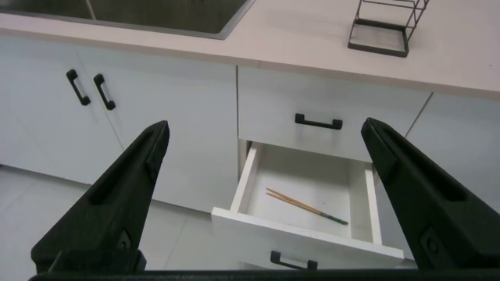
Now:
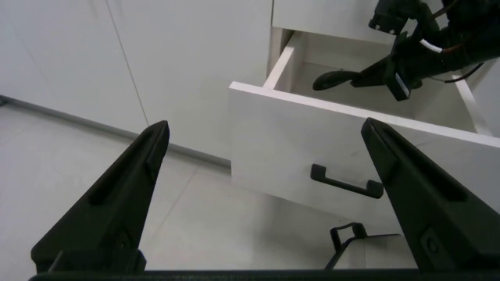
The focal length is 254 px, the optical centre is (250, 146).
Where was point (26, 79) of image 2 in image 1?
[25, 153]
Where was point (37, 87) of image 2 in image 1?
[36, 159]
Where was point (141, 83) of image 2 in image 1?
hidden
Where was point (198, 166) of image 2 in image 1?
[186, 216]
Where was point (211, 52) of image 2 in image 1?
[193, 149]
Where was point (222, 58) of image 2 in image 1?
[202, 153]
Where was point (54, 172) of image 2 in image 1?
hidden
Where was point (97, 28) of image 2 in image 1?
[96, 127]
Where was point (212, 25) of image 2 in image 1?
[193, 133]
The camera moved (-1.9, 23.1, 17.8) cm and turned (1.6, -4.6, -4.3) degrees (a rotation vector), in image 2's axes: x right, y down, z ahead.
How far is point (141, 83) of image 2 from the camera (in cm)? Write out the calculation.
Same point in image 1: hidden, so can't triangulate
Estimated depth ≈ 70.1 cm
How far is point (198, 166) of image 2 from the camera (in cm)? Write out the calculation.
Same point in image 1: (186, 216)
Lens distortion: small
Without the rotation = (186, 216) rotated by (-1.6, 4.6, 4.3) degrees = (202, 218)
Disparity in y = 218 - 166 = 52 px
Pixels from centre = 218 - 146 = 72 px
Depth = (focal length * move down - pixels from centre * move ahead) / disparity = (254 * 23.1 - 72 * 17.8) / 52 = (5867.4 - 1281.6) / 52 = 4585.8 / 52 = 88.2 cm
